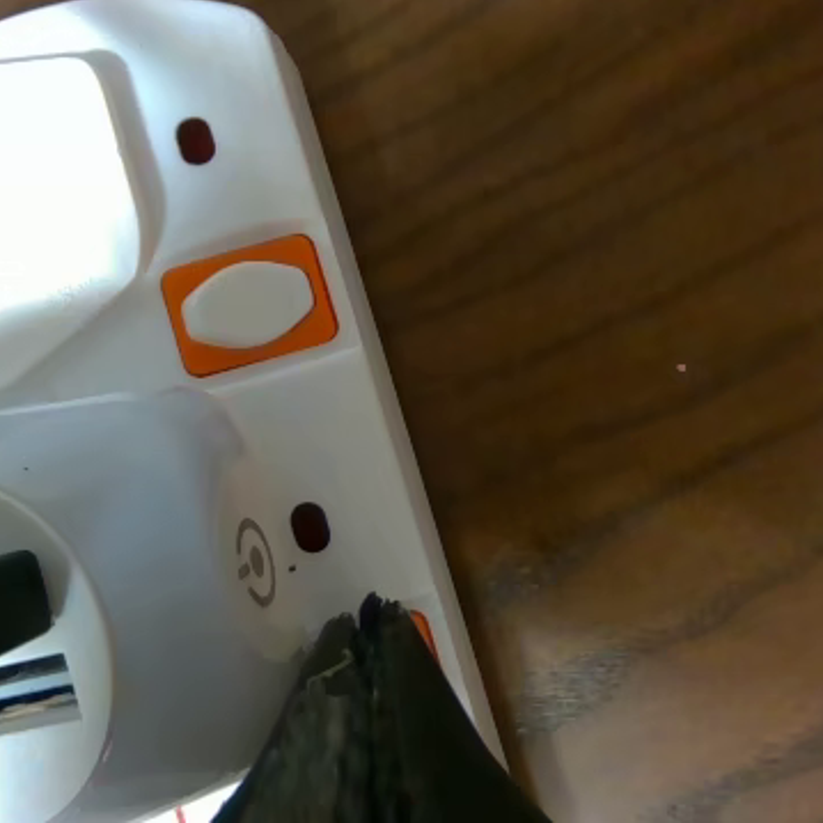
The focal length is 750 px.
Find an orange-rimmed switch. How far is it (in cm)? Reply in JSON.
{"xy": [248, 299], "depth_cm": 10.2}
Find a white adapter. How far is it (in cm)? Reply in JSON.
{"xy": [99, 251], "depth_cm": 10.1}
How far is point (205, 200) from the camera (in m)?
0.102
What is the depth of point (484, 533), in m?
0.118
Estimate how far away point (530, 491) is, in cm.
11.6
